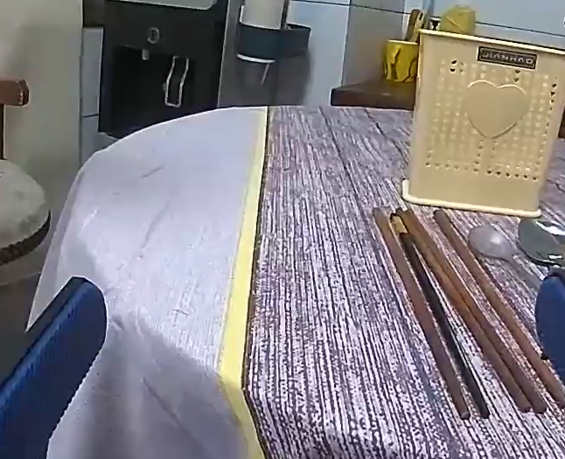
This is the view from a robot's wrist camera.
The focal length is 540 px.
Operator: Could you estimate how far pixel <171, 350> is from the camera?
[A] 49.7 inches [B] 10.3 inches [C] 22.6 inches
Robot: [B] 10.3 inches
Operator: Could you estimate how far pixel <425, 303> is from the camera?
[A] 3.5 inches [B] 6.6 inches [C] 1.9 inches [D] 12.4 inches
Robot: [D] 12.4 inches
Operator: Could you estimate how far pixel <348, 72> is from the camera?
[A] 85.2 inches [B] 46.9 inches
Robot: [B] 46.9 inches
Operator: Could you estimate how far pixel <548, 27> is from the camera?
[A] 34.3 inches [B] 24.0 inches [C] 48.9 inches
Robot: [C] 48.9 inches
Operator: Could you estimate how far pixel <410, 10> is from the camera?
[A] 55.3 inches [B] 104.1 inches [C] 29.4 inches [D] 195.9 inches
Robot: [A] 55.3 inches
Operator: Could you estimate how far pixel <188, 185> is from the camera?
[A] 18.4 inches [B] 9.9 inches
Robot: [A] 18.4 inches
